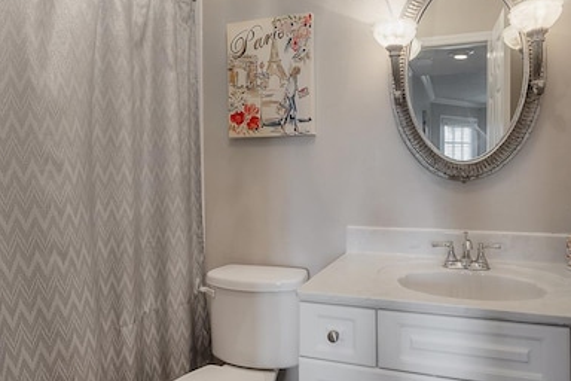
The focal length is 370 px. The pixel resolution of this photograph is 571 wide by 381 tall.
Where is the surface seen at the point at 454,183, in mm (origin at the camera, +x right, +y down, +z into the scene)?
(659, -26, 1338)

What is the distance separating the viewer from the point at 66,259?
124 cm

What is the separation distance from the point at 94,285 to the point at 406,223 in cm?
112

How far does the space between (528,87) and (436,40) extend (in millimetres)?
379

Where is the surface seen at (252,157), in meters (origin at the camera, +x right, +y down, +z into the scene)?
(-0.13, -0.15, 1.70)

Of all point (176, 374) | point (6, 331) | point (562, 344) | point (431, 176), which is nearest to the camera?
point (562, 344)

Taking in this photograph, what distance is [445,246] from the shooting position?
133 centimetres

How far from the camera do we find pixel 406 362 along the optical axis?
0.97m

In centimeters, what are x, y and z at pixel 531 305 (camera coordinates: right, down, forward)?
(64, 30, 88)

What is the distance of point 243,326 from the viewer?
1494 mm

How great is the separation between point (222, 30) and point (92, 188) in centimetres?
91

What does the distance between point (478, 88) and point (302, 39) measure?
0.74 metres

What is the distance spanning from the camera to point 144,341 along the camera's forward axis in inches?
60.4

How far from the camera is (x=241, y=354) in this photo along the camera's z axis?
150cm

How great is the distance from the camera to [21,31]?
3.78 ft

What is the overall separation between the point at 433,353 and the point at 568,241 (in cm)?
66

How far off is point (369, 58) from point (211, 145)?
818 mm

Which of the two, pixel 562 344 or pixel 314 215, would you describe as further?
pixel 314 215

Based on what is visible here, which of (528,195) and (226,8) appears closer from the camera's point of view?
(528,195)

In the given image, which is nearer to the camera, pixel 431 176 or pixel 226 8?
pixel 431 176

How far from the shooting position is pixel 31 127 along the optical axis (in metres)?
1.17

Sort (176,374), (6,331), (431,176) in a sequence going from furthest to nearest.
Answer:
(176,374), (431,176), (6,331)

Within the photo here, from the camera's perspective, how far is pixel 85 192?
4.29ft
